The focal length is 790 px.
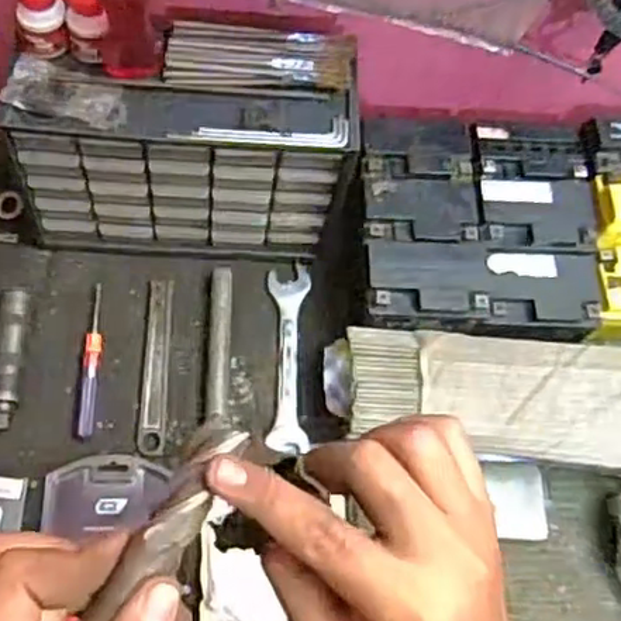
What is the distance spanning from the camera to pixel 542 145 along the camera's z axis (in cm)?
79.9

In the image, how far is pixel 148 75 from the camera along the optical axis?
62.4 cm

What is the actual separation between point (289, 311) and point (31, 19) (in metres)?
0.371

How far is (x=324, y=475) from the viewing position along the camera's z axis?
319 mm

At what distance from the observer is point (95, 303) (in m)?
0.763

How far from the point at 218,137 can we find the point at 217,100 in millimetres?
31

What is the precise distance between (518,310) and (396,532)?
47.4 centimetres

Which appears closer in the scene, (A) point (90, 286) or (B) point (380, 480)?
(B) point (380, 480)

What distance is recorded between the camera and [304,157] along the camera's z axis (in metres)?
0.655

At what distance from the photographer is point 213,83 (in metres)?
0.635

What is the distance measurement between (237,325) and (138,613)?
0.519 metres

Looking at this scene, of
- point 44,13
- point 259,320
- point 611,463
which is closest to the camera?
point 44,13

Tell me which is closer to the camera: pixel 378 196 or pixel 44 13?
pixel 44 13

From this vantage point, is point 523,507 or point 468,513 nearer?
point 468,513

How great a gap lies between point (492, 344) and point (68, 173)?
40.6 centimetres

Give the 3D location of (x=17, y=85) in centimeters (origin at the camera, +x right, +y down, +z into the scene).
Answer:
(-23.8, -18.3, 60.3)

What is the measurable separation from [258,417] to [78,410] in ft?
0.547

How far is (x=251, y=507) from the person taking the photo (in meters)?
0.288

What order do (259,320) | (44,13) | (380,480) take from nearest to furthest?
(380,480)
(44,13)
(259,320)

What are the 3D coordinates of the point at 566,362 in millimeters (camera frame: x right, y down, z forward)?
(225, 42, 742)

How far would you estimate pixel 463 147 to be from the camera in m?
0.786

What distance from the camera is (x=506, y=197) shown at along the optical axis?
0.769 m

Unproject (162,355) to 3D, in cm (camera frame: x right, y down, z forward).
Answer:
(-14.5, 4.1, 76.1)
